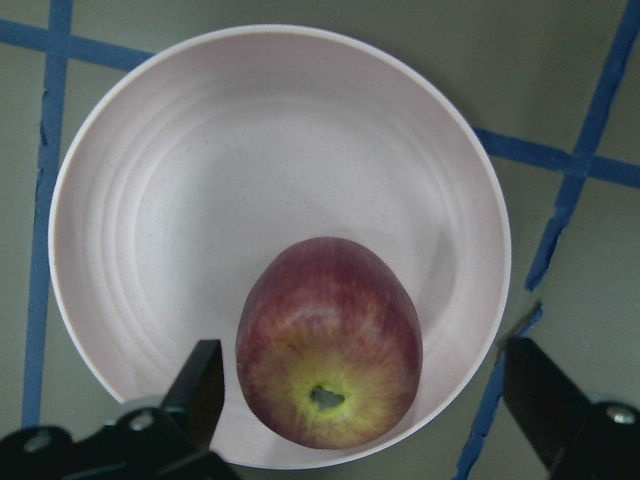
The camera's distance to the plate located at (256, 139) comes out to 0.208 m.
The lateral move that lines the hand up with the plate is 0.045 m to the left.
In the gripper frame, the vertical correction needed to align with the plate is 0.071 m up.
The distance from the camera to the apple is 0.158 m.
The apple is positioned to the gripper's left.
